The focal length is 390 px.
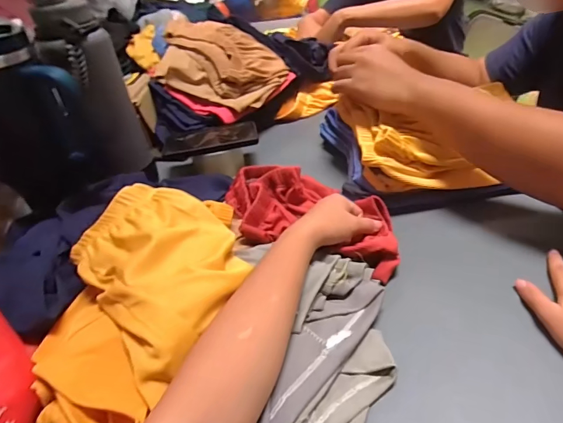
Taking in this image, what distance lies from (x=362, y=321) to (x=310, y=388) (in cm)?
8.6

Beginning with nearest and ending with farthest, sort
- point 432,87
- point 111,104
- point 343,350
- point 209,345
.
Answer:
point 209,345 → point 343,350 → point 432,87 → point 111,104

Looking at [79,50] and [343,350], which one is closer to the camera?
[343,350]

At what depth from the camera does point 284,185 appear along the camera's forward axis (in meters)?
0.508

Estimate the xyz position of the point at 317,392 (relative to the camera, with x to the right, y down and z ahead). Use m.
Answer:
(0.030, 0.152, 0.327)

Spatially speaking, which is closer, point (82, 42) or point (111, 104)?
point (82, 42)

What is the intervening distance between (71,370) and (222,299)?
128mm

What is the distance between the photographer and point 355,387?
33.8 cm

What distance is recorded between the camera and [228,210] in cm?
46.7

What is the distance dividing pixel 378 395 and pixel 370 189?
0.262 metres

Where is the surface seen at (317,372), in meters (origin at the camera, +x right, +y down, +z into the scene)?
(0.031, 0.139, 0.336)

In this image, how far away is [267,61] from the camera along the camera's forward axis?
751 mm

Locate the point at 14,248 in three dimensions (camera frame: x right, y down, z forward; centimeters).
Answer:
(-30.6, 4.2, 48.1)

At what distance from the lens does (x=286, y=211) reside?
1.662 ft

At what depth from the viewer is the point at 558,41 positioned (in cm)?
64.4

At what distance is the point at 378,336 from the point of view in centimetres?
37.4

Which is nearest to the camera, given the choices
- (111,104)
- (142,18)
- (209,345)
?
(209,345)

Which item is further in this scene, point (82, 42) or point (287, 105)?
point (287, 105)

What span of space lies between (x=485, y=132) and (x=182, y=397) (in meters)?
0.419

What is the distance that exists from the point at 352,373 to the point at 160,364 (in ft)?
0.539

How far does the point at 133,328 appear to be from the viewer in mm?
324

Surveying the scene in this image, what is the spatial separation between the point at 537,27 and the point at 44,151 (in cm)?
83.9

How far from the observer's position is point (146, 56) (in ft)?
2.653
